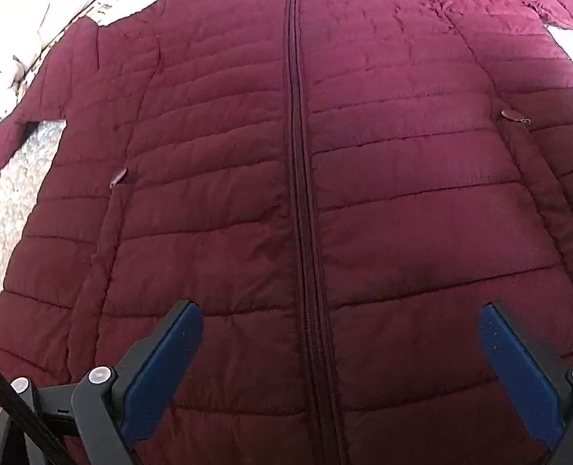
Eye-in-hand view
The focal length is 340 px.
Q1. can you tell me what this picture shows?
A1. a maroon quilted jacket is laid out flat on a pale speckled surface, with a gripper's two blue fingers reaching in at the bottom.

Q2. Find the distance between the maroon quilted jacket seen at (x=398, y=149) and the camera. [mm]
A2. About 181 mm from the camera.

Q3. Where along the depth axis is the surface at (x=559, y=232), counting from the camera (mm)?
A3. I'd say 134 mm.

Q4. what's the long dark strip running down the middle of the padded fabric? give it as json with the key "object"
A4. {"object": "zipper"}

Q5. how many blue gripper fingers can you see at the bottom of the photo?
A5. there are two blue gripper fingers.

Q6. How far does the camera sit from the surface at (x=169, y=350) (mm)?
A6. Estimated at 92 mm.

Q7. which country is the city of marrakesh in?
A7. morocco

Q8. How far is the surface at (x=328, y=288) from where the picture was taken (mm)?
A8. Looks like 158 mm.

